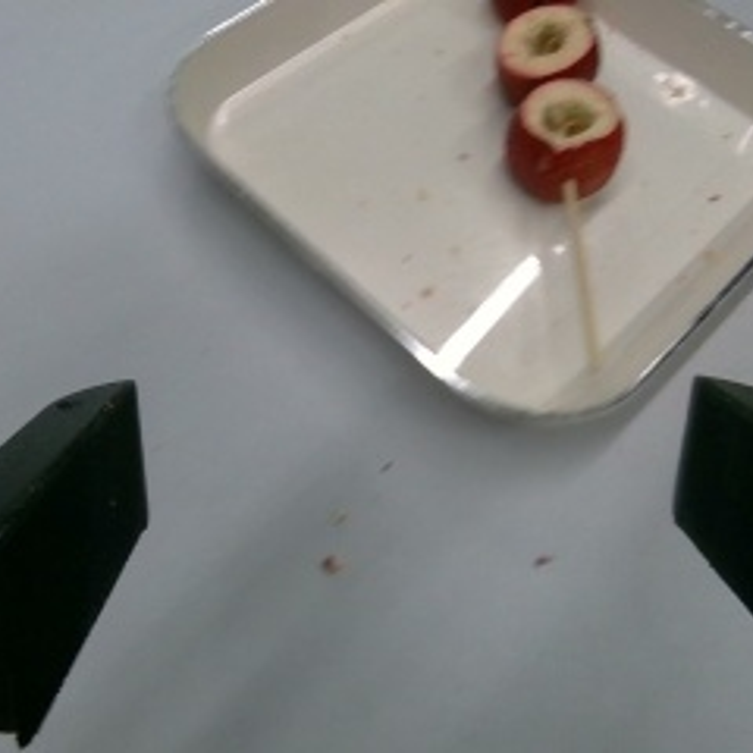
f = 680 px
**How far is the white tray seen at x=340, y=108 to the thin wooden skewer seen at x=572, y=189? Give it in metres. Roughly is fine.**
0.07 metres

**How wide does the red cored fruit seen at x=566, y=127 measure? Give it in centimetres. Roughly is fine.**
3 centimetres

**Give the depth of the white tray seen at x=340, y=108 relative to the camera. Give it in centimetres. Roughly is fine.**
20 centimetres

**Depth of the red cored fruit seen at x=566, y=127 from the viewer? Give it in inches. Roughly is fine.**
7 inches

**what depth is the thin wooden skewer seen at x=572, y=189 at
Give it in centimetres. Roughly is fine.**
18 centimetres

